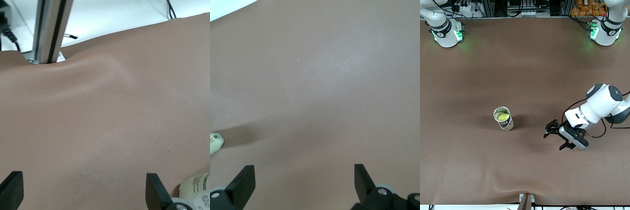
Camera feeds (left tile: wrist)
closest to lens, point column 209, row 126 or point column 192, row 75 = point column 209, row 126
camera depth of point column 37, row 57 (inches) = 15.4
point column 188, row 115 distance from lens (inches) = 19.7
point column 2, row 133 camera range (inches) = 12.9
